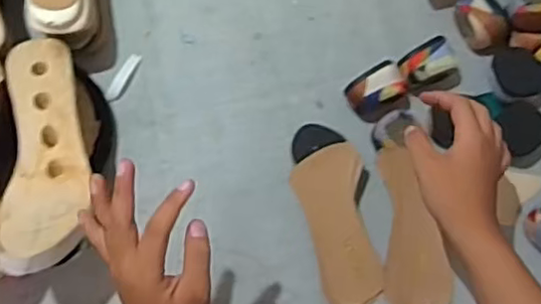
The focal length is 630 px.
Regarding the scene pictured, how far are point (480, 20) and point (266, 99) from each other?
25.0 cm

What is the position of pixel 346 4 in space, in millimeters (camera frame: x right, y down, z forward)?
(88, -171, 731)

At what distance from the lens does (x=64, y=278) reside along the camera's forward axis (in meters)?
0.641

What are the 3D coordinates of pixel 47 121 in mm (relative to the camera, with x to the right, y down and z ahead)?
(-213, -29, 606)

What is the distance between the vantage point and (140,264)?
436 mm

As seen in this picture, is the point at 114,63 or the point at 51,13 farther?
the point at 114,63

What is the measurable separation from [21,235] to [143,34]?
0.289 metres

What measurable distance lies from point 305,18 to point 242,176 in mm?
202

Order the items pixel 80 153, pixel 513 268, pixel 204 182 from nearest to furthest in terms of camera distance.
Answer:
pixel 513 268 < pixel 80 153 < pixel 204 182

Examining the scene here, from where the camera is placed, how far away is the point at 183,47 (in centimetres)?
73.5

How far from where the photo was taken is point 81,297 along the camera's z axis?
0.635 metres

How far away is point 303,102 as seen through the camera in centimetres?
70.3

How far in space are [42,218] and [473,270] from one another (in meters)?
0.371

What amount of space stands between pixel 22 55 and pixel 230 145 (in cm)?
22.9

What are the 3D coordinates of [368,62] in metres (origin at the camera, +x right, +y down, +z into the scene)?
(0.110, -0.101, 0.708)

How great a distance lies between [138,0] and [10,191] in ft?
0.937

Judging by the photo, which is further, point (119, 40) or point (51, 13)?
point (119, 40)

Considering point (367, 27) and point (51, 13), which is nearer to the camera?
point (51, 13)

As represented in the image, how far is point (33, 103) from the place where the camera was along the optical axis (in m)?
0.606

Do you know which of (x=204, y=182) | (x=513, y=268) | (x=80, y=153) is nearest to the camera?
(x=513, y=268)

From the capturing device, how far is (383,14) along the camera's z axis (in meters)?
0.723

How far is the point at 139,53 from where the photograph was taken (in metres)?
0.730

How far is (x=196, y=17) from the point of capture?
745mm
